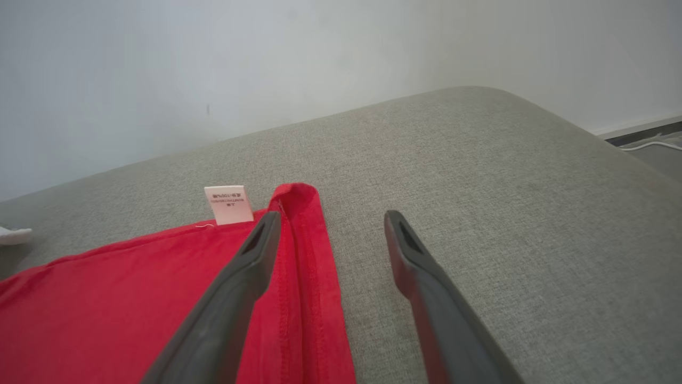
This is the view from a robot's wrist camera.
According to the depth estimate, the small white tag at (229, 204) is 17.2 cm from the camera.
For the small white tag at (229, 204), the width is 2.6 cm.
